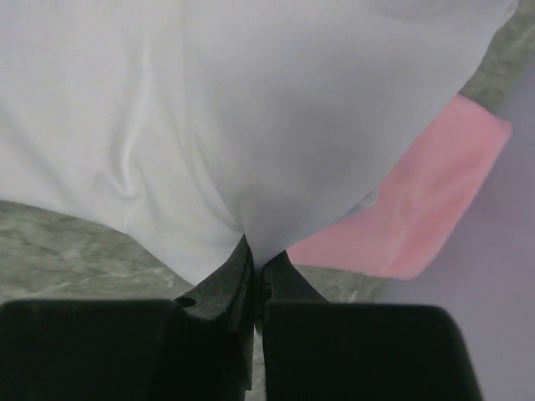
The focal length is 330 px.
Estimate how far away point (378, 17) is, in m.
0.21
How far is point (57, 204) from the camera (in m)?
0.22
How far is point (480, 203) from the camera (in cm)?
37.5
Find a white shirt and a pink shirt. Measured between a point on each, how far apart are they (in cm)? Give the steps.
White shirt: at (252, 109), depth ≈ 19.9 cm
Pink shirt: at (410, 210), depth ≈ 33.1 cm
Difference across the image ≈ 16.4 cm
Depth difference = 33.1 - 19.9 = 13.2 cm
Total distance = √(difference across the image² + depth difference²) = √(16.4² + 13.2²) = 21.1 cm
